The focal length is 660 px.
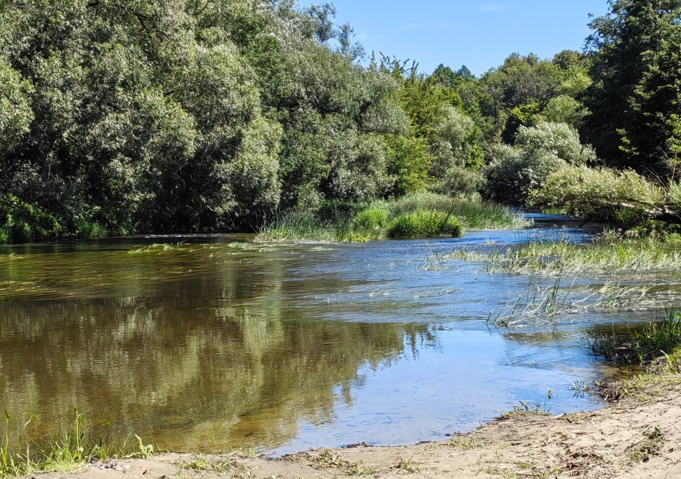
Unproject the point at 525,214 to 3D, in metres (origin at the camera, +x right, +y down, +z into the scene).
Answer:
(11.95, -1.59, 42.51)

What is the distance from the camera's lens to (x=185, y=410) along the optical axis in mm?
5579

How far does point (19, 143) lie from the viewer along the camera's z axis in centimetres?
2279

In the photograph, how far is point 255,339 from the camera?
839cm

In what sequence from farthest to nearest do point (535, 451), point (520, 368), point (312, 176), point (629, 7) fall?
point (629, 7) → point (312, 176) → point (520, 368) → point (535, 451)

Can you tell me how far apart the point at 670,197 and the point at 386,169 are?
26044 millimetres

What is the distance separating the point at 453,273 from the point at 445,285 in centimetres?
166

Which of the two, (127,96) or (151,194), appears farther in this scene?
(151,194)

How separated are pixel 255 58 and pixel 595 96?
84.3ft

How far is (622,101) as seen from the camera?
42046 mm

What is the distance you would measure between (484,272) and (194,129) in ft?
52.9

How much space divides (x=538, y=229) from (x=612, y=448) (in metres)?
25.7

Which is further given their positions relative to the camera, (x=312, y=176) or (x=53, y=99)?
(x=312, y=176)

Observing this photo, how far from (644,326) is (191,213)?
2670 centimetres

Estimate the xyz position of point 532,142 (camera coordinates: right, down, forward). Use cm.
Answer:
(1545, -780, 5293)

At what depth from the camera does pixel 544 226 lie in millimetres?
31094

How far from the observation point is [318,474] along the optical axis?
12.9 feet

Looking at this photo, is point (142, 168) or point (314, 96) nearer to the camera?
point (142, 168)

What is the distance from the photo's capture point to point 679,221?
68.4 feet

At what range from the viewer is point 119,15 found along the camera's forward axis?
25.3 metres

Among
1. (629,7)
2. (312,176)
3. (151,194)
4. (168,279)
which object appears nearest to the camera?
(168,279)

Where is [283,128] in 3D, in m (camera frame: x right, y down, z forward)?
(-2.97, -5.84, 34.59)

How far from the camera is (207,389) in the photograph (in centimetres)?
619
